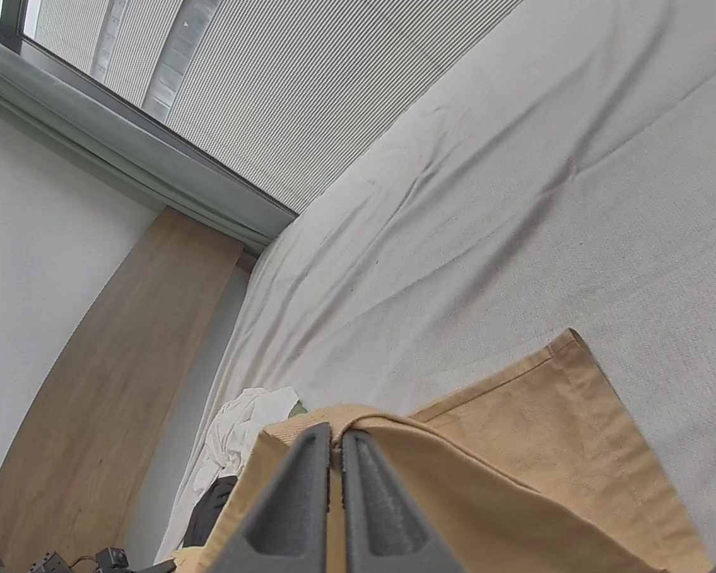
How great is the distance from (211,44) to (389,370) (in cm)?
115.5

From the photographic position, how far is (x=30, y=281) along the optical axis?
0.808 m

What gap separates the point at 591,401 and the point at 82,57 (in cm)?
176.0

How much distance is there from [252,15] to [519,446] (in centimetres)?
121.8

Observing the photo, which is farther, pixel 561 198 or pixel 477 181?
pixel 477 181

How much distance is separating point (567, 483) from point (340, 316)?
1.401 feet

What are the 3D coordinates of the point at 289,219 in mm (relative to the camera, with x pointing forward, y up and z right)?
(1307, 275, -280)

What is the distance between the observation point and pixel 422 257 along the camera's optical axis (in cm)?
45.8

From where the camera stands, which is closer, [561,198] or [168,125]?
[561,198]

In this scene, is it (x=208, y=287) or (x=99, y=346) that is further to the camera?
(x=208, y=287)

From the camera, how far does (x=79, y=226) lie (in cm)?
100.9

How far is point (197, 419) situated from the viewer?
97.5 cm

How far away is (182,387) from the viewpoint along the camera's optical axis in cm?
99.6

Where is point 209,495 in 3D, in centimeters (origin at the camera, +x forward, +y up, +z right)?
(51.1, -38.9, -26.3)

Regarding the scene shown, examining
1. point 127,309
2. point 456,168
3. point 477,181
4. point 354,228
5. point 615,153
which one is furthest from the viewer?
point 127,309

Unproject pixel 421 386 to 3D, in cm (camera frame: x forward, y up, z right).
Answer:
(35.1, -10.9, 6.9)

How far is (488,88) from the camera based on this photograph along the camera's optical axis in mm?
542

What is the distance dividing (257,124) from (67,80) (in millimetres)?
866

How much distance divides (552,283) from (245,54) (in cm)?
112.7

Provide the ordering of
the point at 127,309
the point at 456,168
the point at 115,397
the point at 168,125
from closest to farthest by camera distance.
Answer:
the point at 456,168
the point at 115,397
the point at 127,309
the point at 168,125

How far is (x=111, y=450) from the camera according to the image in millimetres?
741

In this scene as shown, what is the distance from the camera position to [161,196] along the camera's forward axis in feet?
3.822

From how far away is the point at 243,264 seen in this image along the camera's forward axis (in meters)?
1.417
